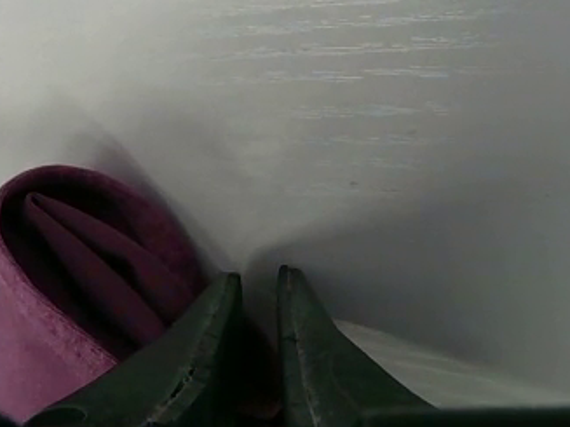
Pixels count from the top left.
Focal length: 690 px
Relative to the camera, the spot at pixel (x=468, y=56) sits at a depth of 107 mm.
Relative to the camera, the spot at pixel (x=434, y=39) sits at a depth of 108 mm.
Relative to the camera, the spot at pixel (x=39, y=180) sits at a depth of 143 mm.
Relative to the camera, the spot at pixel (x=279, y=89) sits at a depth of 126 mm.
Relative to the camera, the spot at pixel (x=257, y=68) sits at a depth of 126 mm.
